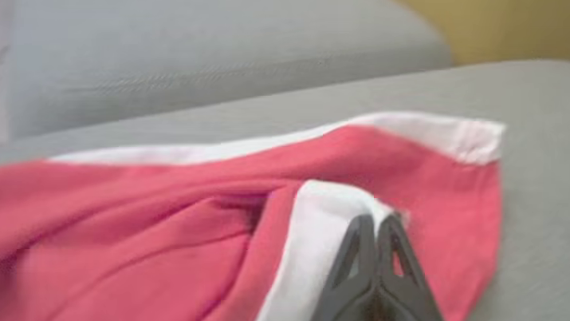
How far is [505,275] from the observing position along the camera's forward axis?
16.0cm

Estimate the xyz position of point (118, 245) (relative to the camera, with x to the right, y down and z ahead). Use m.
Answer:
(-0.056, 0.030, 0.147)

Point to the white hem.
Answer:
(311,243)

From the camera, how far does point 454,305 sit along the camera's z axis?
138 millimetres

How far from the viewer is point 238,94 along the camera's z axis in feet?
1.524

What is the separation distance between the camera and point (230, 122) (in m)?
0.283

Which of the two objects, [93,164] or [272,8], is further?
[272,8]

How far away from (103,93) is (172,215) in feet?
1.022

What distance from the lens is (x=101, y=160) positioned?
7.52 inches

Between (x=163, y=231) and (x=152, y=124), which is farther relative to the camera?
(x=152, y=124)

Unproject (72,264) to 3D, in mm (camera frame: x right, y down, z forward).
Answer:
(-69, 35, 143)

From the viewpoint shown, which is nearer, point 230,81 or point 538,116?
point 538,116

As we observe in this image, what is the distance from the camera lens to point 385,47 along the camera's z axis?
0.532 metres

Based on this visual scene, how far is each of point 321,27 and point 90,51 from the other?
26.1 cm

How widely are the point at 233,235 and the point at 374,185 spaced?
6.8 centimetres

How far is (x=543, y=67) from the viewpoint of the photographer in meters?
0.427

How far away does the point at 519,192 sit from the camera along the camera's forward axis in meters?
0.210

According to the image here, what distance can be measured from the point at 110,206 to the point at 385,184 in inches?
4.43
